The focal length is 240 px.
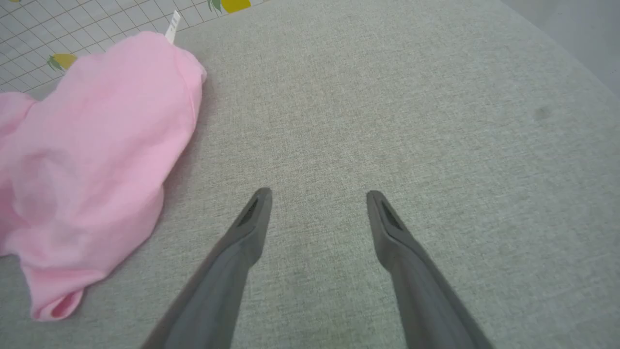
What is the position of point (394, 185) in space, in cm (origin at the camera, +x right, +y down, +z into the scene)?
(4.7, 0.7, 13.3)

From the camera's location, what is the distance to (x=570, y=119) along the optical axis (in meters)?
0.137

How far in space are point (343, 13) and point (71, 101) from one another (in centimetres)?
23.4

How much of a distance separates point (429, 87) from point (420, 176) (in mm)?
73

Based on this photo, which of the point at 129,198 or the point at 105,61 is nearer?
the point at 129,198

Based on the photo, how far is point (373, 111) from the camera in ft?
0.532

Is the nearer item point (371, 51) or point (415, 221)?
point (415, 221)

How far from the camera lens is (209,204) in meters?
0.145

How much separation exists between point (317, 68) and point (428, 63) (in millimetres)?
84

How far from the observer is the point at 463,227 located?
4.63 inches

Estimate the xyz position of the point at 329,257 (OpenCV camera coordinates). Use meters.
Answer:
(0.010, 0.042, 0.120)

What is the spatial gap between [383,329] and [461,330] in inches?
2.33

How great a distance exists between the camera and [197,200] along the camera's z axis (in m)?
0.148

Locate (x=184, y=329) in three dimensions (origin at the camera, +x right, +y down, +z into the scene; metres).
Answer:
(-0.027, 0.034, 0.052)

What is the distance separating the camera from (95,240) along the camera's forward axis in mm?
124

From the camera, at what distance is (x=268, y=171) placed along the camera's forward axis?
0.150 meters

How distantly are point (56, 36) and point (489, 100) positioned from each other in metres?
1.013

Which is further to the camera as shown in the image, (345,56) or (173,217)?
(345,56)

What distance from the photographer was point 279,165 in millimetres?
151

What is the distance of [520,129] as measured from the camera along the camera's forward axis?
0.457 ft

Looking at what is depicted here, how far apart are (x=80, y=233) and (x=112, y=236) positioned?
0.57 inches
